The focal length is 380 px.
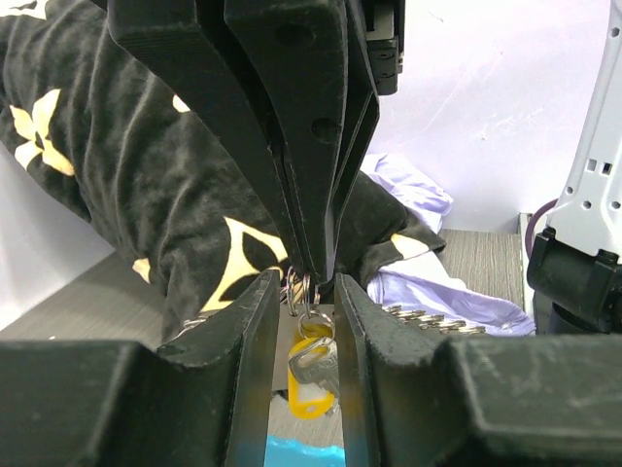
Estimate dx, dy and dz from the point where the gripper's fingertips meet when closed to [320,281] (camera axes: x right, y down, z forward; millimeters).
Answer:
(6, 3, 13)

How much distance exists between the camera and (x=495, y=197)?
2.118 ft

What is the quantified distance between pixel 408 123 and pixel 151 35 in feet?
2.015

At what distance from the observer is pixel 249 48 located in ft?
0.261

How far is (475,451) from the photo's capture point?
3.1 centimetres

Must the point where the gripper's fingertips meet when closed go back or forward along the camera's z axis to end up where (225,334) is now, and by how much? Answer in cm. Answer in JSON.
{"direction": "back", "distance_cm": 6.5}

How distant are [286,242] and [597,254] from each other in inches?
10.37

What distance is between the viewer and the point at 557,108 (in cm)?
54.9

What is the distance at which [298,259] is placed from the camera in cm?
15.5

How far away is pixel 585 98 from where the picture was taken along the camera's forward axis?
531 millimetres

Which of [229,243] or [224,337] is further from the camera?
[229,243]

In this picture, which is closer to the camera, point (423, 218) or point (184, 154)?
point (184, 154)

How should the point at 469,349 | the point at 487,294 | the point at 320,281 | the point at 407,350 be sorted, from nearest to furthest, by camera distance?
the point at 469,349 → the point at 407,350 → the point at 320,281 → the point at 487,294

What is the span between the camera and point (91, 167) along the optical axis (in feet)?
1.578

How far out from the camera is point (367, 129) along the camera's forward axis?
0.157m

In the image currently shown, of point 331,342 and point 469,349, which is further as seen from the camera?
point 331,342

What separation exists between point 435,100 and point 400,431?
63.0 centimetres

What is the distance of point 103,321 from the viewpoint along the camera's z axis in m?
0.553

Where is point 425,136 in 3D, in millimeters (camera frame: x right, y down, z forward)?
(192, -166, 640)

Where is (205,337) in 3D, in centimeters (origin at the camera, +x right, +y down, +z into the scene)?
(-2.3, 2.2, 8.2)

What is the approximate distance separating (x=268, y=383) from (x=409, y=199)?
53.3 cm

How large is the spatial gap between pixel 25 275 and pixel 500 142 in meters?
0.806

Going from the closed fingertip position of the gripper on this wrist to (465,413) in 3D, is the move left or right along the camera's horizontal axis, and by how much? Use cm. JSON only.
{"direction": "right", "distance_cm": 1.6}

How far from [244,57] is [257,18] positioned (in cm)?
2.2

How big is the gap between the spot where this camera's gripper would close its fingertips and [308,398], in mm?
63

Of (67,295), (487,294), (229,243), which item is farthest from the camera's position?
(67,295)

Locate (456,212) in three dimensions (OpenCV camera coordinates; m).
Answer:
(0.260, -0.041, 0.681)
